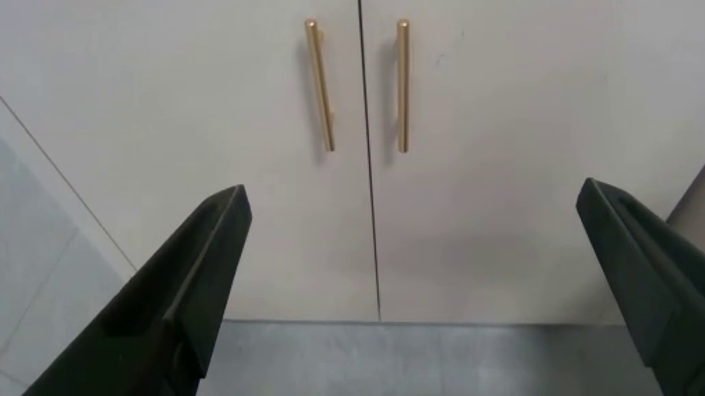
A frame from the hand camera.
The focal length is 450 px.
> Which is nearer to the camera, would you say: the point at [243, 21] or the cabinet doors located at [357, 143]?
The closer one is the point at [243, 21].
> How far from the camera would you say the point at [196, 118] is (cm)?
That's 46 cm.
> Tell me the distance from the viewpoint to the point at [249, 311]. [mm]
Approximately 739 mm.
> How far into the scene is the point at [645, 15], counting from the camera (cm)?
It's roughly 35 cm from the lens.
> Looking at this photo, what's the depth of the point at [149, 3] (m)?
I'd estimate 0.38 m.
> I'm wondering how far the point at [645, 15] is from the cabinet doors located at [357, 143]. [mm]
Roughly 272 mm in a straight line.
